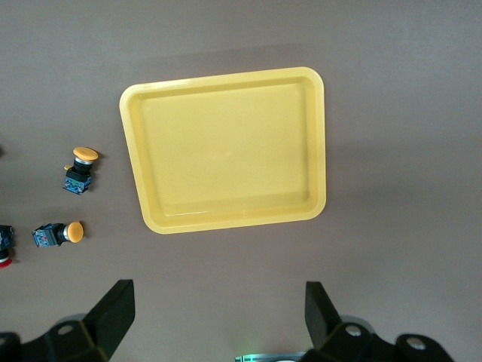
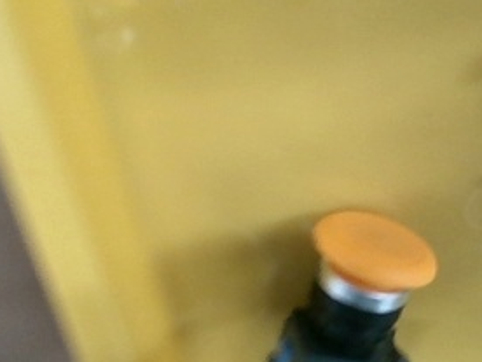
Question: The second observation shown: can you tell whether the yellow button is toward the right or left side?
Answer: right

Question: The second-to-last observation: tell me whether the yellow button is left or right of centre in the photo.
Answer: left

